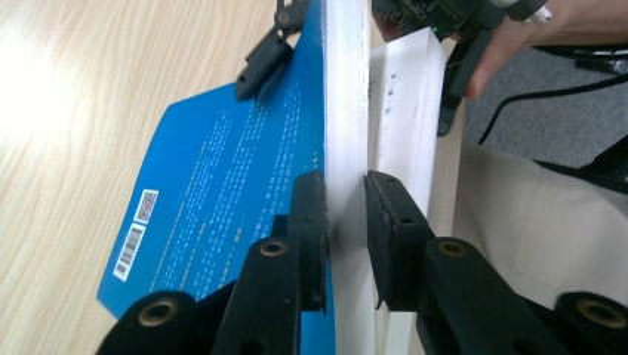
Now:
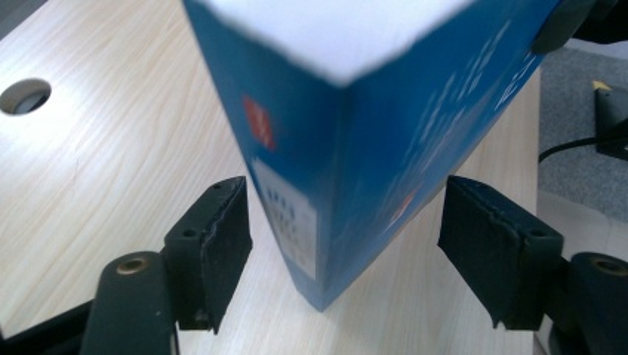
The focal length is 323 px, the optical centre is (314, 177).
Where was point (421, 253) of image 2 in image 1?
hidden
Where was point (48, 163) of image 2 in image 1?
out of view
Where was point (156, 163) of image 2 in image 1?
[75, 183]
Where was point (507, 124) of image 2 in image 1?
hidden
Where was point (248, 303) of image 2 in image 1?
hidden
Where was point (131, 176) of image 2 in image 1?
[52, 200]
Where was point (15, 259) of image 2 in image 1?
out of view
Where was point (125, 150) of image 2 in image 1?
[41, 172]
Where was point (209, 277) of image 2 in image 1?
on the gripper
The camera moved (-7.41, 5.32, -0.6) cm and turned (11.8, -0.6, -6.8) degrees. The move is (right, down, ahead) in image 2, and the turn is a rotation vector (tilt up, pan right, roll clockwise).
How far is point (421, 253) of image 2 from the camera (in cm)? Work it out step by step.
Match in image 1: hidden, so can't triangulate
Estimated depth ≈ 26.7 cm
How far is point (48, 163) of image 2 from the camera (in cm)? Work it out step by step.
Match in image 1: out of view, so can't triangulate
Estimated depth ≈ 29.8 cm
